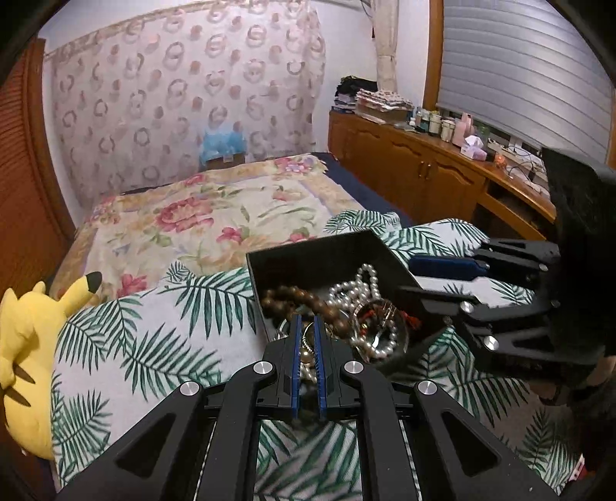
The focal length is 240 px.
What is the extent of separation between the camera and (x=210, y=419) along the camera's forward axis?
2.45 inches

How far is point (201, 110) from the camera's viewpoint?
1427 millimetres

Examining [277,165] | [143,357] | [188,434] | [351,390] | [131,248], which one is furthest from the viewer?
[277,165]

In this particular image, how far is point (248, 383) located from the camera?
0.07 meters

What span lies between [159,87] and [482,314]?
6.747ft

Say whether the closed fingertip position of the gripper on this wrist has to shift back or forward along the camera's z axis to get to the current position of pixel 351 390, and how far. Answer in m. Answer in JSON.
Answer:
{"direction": "back", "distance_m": 0.058}

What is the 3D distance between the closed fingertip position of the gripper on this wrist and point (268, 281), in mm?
100

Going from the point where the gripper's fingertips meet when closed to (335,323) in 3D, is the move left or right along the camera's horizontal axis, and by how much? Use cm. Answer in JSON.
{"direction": "right", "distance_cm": 2.2}

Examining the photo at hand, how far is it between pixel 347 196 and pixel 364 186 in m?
0.17

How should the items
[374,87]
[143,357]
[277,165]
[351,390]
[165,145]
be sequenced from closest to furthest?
[351,390]
[143,357]
[277,165]
[165,145]
[374,87]

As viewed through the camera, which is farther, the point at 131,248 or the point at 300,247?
the point at 131,248

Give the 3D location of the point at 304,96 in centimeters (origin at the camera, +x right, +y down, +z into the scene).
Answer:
(-3.1, -141.3, 166.2)

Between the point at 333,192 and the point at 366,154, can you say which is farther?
the point at 366,154

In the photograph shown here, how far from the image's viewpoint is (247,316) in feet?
0.72

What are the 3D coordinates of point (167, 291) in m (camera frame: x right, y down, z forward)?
(-0.157, 0.032, 0.231)

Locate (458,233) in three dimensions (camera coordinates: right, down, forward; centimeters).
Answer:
(25.5, -4.9, 34.3)

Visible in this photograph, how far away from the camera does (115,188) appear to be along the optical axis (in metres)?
1.41

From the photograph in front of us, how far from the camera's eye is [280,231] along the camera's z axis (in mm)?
797

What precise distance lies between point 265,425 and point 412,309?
13.7 centimetres

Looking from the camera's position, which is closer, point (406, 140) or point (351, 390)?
point (351, 390)

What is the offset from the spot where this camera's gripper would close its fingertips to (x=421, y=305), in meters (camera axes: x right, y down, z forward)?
(0.069, -0.009, -0.001)

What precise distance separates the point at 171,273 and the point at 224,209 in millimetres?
421

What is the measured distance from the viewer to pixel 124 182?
1.43 m

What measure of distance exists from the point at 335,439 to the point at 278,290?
146 millimetres

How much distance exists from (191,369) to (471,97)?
1991mm

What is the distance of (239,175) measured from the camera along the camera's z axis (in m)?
1.15

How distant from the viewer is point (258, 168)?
1214mm
